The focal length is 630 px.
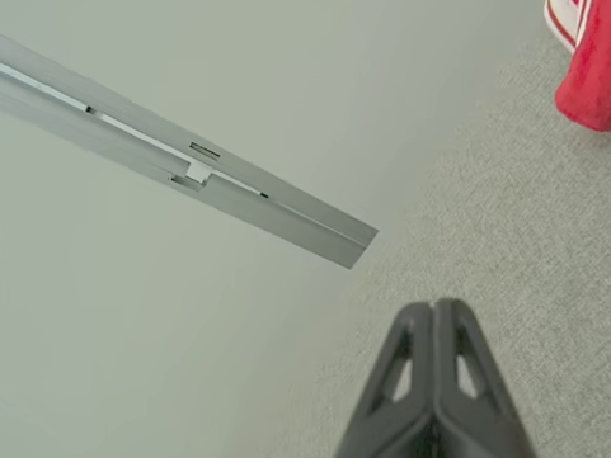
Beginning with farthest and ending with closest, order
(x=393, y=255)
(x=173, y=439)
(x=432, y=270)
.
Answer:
1. (x=173, y=439)
2. (x=393, y=255)
3. (x=432, y=270)

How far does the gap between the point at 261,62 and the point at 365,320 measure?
0.442m

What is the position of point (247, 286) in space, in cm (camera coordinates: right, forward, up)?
(-8.0, 89.1, -8.0)

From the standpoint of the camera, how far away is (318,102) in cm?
76.8

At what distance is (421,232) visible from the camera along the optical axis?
0.381 meters

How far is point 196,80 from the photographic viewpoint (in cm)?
75.9

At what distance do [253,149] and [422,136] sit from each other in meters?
0.209

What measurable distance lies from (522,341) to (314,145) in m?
0.580

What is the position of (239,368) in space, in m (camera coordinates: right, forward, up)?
(-0.098, 0.959, -0.211)

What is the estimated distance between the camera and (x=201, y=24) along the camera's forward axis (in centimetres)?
72.9

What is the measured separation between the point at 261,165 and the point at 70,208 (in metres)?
0.233

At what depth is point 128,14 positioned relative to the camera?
0.725 metres

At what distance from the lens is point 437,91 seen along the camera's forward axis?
0.755m

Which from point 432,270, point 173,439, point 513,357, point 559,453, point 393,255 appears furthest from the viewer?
point 173,439

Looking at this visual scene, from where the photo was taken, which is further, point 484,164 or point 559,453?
point 484,164

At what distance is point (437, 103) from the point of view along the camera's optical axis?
762 millimetres

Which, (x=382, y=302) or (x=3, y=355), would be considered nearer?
(x=382, y=302)

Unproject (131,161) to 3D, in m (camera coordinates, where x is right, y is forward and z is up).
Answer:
(-0.204, 0.797, 0.079)

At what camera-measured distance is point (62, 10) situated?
0.723m

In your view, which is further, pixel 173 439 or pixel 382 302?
pixel 173 439

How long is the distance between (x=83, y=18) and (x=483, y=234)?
57.8cm

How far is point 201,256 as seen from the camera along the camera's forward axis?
2.849ft
